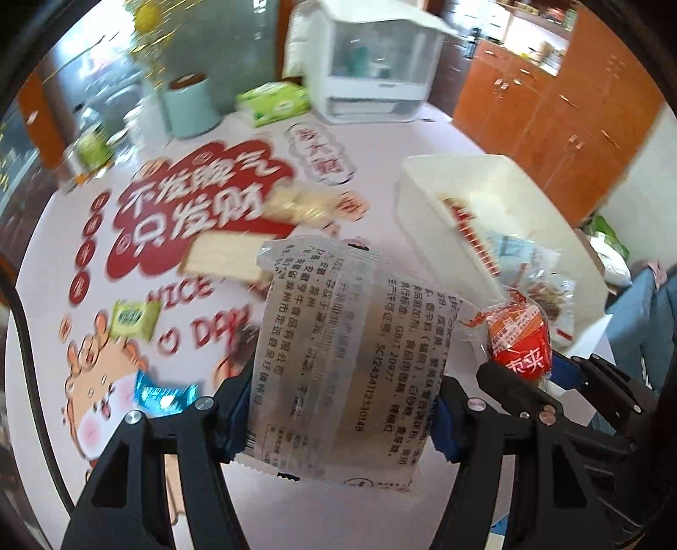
The spot at pixel x=174, y=136 vs the spot at pixel x=158, y=384: is the first one farther from the camera? Answer in JSON. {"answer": true}
Depth check: which is nearer the camera, the spot at pixel x=214, y=387 or the spot at pixel x=478, y=174? Answer in JSON. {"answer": "spot at pixel x=214, y=387"}
Need depth of the spot at pixel x=252, y=150 from the camera. Answer in cm. Answer in JSON. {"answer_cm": 38.8}
I'm wondering how far the spot at pixel x=362, y=244 is from the spot at pixel x=158, y=384. Answer in cm. Answer in JSON. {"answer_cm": 27.7}
Identify whichever of the spot at pixel x=305, y=332 and the spot at pixel x=362, y=244 lies farther from the camera. Answer in JSON. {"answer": "spot at pixel x=362, y=244"}
How far is the spot at pixel x=214, y=387 to the spot at pixel x=305, y=332 (cm)? Answer in JSON. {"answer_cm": 18.6}
